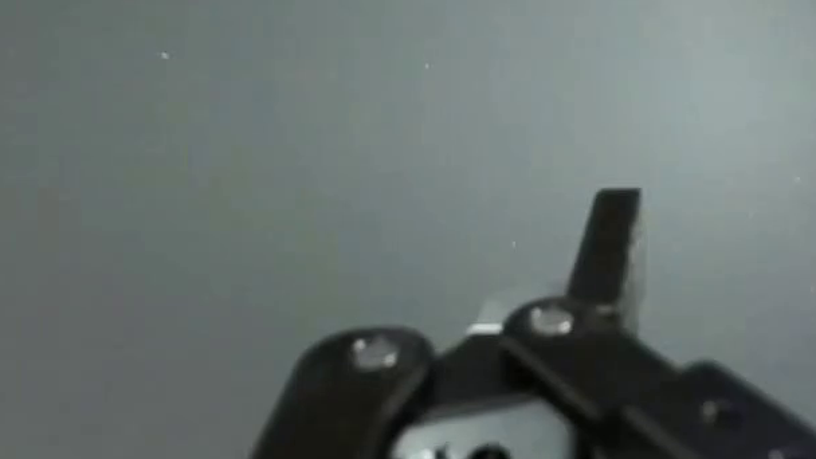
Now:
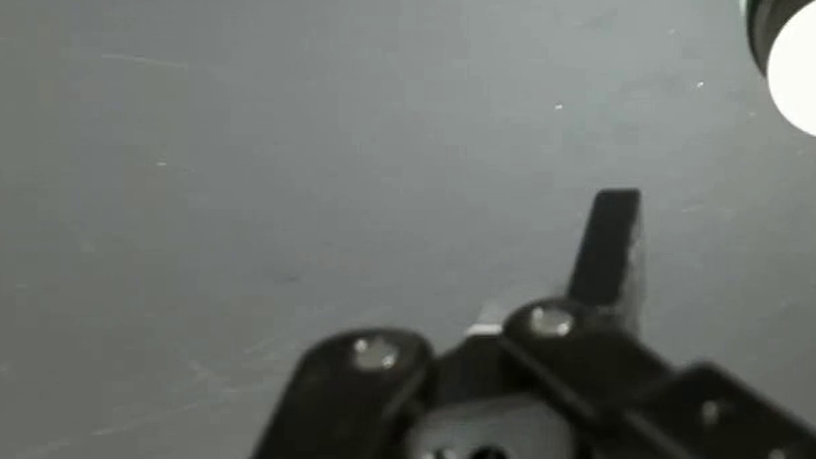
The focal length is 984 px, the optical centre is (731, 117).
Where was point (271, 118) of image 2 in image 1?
[590, 206]
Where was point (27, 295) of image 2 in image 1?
hidden
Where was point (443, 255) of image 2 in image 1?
[707, 296]
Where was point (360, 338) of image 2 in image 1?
on the gripper
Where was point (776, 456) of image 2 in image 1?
on the gripper
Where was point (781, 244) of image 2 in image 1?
out of view
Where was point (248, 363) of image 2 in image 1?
hidden
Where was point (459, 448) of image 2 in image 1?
on the gripper
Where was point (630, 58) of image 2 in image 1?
out of view
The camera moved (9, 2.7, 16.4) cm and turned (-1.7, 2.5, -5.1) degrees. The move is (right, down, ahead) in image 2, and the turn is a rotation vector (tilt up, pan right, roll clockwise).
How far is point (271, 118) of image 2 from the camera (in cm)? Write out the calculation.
In image 1: (590, 206)
Lens distortion: small
Corrected for the turn = (590, 206) rotated by (1.7, -2.5, 5.1) degrees = (540, 162)
Shift in x = 540 − 271 = 269 px
Pixels from centre = 540 − 731 = -191 px
Depth = (focal length × move right − pixels from centre × move ahead) ÷ shift = (984 × 9 − (-191) × 16.4) ÷ 269 = (8856 − (-3132.4)) ÷ 269 = 11988.4 ÷ 269 = 44.6 cm
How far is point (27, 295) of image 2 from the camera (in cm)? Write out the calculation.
In image 1: hidden, so can't triangulate
Estimated depth ≈ 49.4 cm
